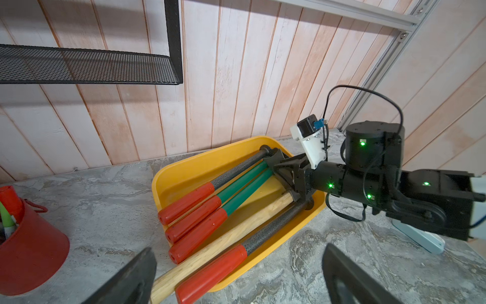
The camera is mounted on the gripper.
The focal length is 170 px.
(1) Along the approach axis only, how far from the fingertips to the wooden handle near 164,284?
Solution: 5.9 centimeters.
(2) How far is the red bucket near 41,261 from my fingertips?
Solution: 34.5 centimeters.
(3) Which way should you move, and how far in each direction, so you point directly at the wooden handle near 164,284?
Solution: Left by 9.2 centimeters; down by 14.1 centimeters.
